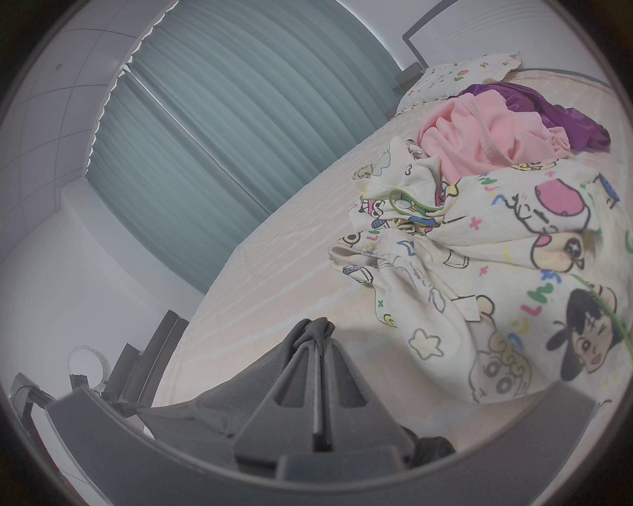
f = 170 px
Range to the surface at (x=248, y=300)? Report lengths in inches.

15.6 in

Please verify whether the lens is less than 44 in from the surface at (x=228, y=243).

no

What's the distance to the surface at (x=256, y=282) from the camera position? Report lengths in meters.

0.438 m

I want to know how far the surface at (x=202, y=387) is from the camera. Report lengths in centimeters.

25.9 cm

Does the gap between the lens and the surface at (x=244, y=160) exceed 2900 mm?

no

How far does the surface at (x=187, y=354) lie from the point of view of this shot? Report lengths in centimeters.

45.7 cm

